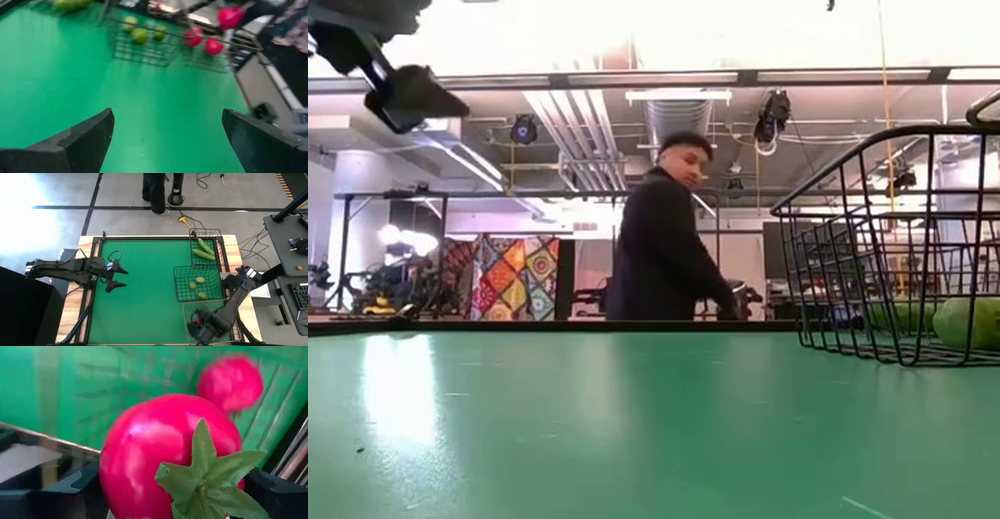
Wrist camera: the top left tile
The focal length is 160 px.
> Before approaching the fruit seen at [231, 17], how far must I move horizontally and vertically to be lined up (cm)? Round it. Digits only. Positive means right and up.
[19, 9]
> Please report the distance between the lens and the fruit seen at [231, 17]. (in cm) Round it. Digits only.
41
